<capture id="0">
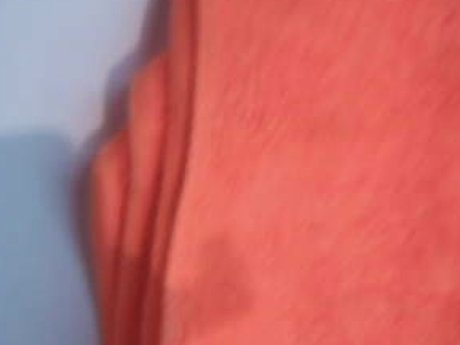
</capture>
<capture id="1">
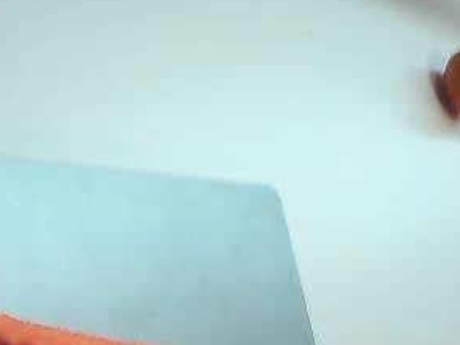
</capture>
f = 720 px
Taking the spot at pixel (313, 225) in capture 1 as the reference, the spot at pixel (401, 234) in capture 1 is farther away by 0.082 m.
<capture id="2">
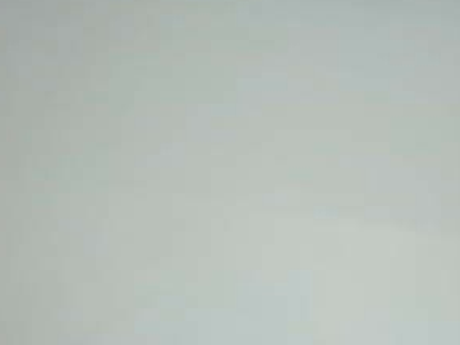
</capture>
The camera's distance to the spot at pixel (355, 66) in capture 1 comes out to 0.642 m.
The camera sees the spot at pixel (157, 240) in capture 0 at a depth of 0.156 m.
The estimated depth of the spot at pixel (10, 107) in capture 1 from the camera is 0.368 m.
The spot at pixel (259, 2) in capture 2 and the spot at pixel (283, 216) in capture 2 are 0.251 m apart.
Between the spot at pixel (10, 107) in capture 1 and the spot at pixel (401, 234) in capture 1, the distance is 0.343 m.
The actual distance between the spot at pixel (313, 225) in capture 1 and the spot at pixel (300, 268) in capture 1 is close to 0.042 m.
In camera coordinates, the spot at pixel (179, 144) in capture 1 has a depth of 0.442 m.
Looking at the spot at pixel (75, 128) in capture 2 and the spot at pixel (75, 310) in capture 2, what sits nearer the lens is the spot at pixel (75, 310) in capture 2.
